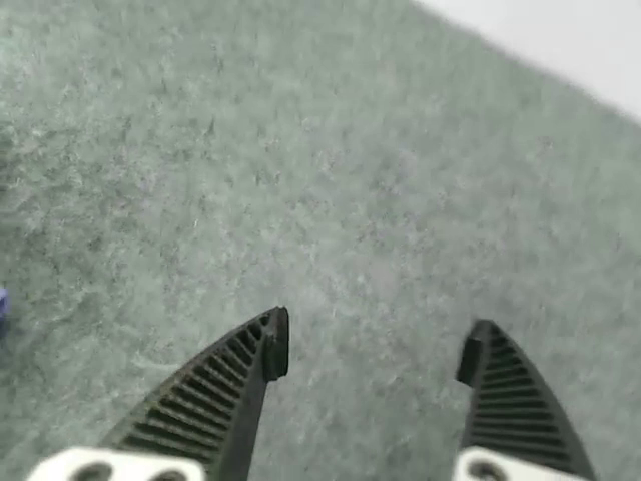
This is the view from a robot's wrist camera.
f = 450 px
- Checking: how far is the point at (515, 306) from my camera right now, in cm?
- Maybe 29.8 cm.
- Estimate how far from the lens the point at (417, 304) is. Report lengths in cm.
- 28.1 cm.
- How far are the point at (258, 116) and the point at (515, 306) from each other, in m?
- Roughly 0.215 m in a straight line.
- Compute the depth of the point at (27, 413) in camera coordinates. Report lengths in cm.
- About 20.7 cm.
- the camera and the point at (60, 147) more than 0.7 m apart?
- No
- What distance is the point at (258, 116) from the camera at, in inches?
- It's about 12.4 in away.
